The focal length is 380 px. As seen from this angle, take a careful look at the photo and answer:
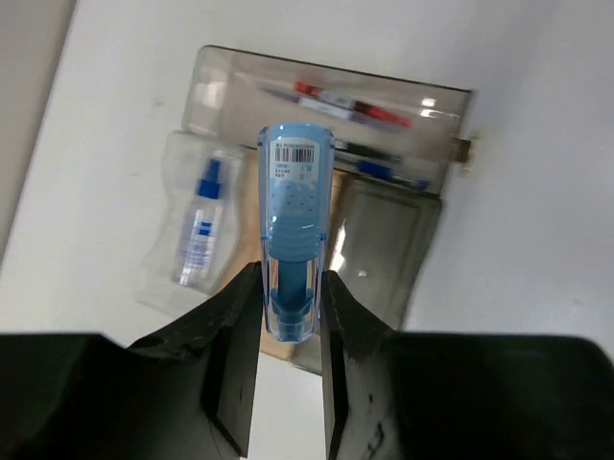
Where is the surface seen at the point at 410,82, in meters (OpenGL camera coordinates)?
(0.092, 0.134, -0.335)

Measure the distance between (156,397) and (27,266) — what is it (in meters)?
0.522

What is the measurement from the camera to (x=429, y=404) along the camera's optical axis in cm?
3.1

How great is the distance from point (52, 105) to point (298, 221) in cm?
45.6

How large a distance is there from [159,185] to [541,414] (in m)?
0.422

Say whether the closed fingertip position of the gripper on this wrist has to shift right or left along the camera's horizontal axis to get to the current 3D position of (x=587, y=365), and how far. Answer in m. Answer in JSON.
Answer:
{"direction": "right", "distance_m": 0.031}

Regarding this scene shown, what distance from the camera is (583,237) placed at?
1.003 feet

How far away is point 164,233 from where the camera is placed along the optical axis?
1.336 ft

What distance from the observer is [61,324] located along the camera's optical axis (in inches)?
17.74

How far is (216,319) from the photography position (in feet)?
0.297

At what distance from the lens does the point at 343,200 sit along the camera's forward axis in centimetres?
35.2

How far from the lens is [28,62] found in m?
0.411

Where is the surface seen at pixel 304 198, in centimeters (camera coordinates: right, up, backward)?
(-0.1, 1.1, -12.1)

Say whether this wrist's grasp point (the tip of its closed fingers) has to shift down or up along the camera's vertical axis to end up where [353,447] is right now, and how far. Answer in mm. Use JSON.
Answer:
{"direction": "down", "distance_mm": 20}

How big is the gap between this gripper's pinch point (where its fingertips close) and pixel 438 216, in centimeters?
21.5

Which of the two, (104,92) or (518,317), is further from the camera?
(104,92)

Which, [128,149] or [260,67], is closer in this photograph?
[260,67]

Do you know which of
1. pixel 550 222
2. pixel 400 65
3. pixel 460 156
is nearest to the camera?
pixel 460 156

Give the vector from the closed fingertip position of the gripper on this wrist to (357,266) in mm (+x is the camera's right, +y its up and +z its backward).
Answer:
(53, -15, -203)

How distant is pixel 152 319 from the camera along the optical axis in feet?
1.368

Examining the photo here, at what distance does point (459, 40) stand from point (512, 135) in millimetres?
94

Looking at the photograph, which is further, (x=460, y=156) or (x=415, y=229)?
(x=415, y=229)

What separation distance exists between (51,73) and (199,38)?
197mm

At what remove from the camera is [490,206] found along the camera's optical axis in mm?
323

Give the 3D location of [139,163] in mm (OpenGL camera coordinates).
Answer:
(-184, 77, -411)

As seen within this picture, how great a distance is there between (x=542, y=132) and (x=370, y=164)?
0.143 meters

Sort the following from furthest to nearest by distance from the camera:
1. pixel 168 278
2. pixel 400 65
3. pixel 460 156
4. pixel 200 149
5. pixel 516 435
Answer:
pixel 168 278, pixel 200 149, pixel 400 65, pixel 460 156, pixel 516 435
